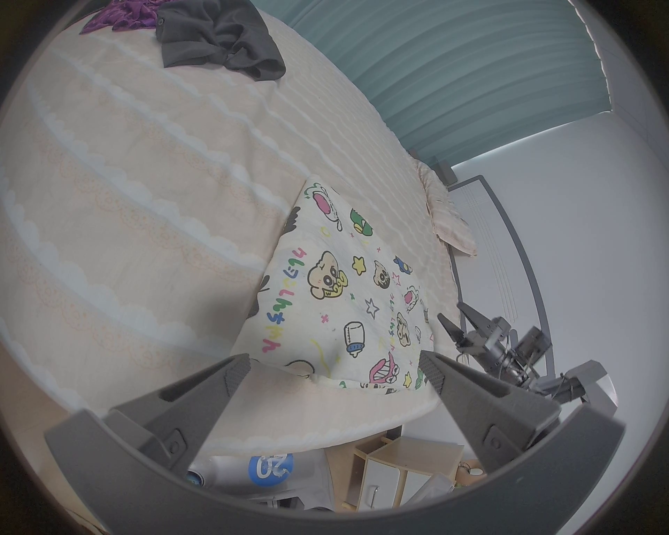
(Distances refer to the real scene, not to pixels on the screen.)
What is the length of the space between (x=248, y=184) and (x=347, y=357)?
0.194 metres

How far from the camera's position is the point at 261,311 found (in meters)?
0.124

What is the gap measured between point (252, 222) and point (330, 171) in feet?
0.594

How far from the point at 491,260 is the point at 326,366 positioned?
1.176 metres

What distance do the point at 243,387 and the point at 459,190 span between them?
1.675 metres

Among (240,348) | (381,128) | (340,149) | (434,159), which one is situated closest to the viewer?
(240,348)

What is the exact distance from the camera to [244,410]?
107 mm

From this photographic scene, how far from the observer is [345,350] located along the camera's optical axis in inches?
6.10

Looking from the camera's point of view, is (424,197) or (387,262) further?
(424,197)

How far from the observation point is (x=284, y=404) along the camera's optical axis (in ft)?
0.427

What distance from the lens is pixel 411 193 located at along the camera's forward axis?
0.701 metres

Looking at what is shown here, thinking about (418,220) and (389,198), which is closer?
(389,198)

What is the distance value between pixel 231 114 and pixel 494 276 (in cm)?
123.4

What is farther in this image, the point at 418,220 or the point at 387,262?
the point at 418,220

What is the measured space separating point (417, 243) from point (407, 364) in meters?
0.402

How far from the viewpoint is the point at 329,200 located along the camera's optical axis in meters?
0.205

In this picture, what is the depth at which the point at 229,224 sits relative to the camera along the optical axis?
141 millimetres

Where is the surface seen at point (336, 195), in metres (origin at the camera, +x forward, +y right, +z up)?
(0.224, 0.004, 0.094)

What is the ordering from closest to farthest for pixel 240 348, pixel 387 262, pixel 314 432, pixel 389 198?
1. pixel 240 348
2. pixel 314 432
3. pixel 387 262
4. pixel 389 198

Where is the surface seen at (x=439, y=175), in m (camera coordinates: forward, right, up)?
(1.335, 0.929, 0.814)

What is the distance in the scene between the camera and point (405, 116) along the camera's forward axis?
110.3cm

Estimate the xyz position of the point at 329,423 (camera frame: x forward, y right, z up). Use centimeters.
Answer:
(15.4, -0.5, -16.4)

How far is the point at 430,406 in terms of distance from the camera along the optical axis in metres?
0.355
